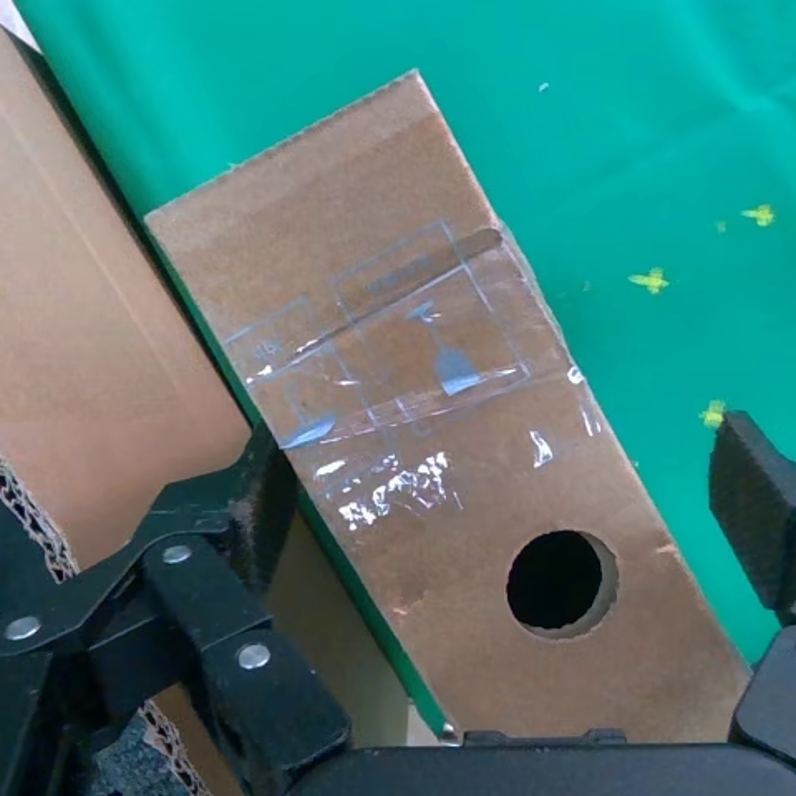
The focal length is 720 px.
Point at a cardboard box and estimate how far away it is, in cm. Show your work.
Position in the image: (344, 256)
Opposite edges: (334, 534), (588, 389)
Size in the image = sqrt((588 - 334)^2 + (534 - 389)^2) = 292 px
Physical size ≈ 5.1 cm
Depth = focal length * physical size / size in the image = 720 * 5.1 / 292 = 12.6 cm
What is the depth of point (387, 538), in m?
0.127
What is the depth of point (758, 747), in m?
0.074
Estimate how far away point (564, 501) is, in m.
0.127
